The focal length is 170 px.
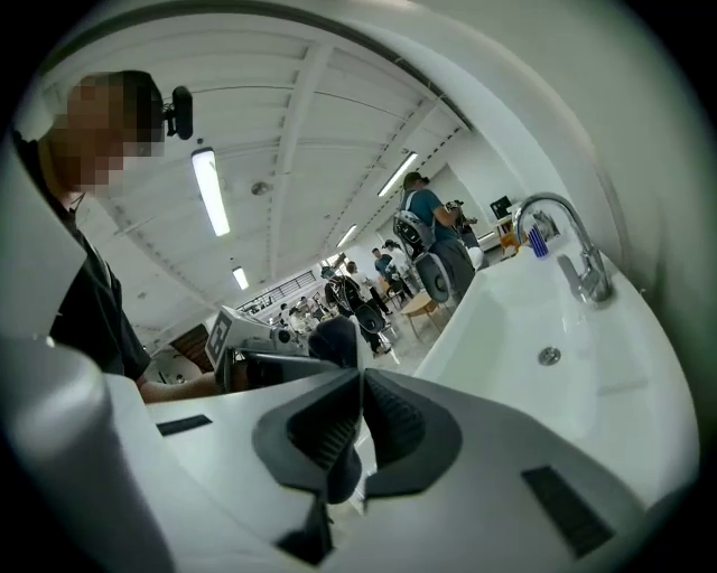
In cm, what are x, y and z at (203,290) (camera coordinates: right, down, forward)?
(-367.9, 10.1, 309.9)

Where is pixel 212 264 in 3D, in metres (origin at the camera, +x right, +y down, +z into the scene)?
(-2.885, -0.417, 2.645)

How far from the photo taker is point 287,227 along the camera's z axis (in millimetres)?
3319

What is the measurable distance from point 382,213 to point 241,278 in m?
3.958

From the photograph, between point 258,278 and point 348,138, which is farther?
point 258,278

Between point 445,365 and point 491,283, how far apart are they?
49.8cm

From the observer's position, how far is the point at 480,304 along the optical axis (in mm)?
589

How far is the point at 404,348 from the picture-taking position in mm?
2333

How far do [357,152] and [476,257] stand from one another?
2.661 meters

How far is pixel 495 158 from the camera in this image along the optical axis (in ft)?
8.560

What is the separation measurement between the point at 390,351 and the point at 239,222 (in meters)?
3.185

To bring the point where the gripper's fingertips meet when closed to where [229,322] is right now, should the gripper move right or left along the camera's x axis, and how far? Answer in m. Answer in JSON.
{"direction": "left", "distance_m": 0.141}

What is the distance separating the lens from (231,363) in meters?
0.149

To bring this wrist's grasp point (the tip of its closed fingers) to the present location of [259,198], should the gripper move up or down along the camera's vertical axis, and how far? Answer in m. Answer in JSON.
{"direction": "up", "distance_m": 1.370}

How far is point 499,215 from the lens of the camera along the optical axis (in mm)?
2886

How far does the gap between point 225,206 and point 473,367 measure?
2940 mm

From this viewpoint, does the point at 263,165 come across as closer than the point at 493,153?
Yes

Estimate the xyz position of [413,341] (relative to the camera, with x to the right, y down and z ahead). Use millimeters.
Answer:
(777, 817, 2335)

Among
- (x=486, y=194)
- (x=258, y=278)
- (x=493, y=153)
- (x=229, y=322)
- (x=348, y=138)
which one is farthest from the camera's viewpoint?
(x=258, y=278)

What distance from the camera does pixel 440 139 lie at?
3.094 meters

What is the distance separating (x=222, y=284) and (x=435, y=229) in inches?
176.75

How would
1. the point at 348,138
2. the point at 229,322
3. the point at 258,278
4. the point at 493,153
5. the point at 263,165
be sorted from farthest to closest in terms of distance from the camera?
1. the point at 258,278
2. the point at 493,153
3. the point at 348,138
4. the point at 263,165
5. the point at 229,322

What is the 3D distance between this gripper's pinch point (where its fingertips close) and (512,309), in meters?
0.762

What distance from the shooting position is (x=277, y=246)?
134.12 inches

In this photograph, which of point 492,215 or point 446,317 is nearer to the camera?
point 446,317

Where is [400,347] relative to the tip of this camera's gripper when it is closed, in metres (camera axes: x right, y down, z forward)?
(0.611, 0.882, 2.335)

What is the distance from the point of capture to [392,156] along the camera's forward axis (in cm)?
272.4
